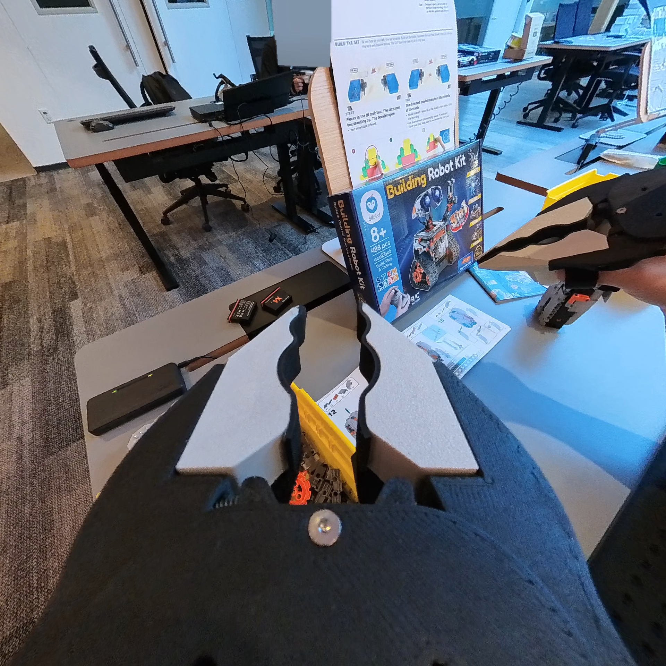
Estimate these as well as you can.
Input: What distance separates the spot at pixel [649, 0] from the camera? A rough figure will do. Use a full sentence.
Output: The distance between the camera and the spot at pixel [649, 0] comes out to 3 feet.
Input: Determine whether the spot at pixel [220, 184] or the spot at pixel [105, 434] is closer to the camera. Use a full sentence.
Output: Of the spot at pixel [220, 184] and the spot at pixel [105, 434], nearest the camera position is the spot at pixel [105, 434].
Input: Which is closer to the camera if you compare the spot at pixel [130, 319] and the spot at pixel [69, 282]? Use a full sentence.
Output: Of the spot at pixel [69, 282] and the spot at pixel [130, 319], the one nearer the lens is the spot at pixel [130, 319].
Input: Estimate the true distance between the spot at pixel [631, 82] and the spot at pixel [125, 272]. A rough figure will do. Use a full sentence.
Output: As the crow flies, the spot at pixel [631, 82] to the spot at pixel [125, 272] is 19 feet.
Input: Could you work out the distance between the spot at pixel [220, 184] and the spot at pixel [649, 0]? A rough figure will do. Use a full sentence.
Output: From the spot at pixel [220, 184] to the spot at pixel [649, 0] it is 8 feet.
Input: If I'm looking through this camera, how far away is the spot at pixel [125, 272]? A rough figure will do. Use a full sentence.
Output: The distance from the camera to the spot at pixel [125, 272] is 6 feet.
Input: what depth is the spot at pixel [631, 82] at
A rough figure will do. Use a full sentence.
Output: From the viewpoint of this photo, the spot at pixel [631, 82] is 11 feet away.
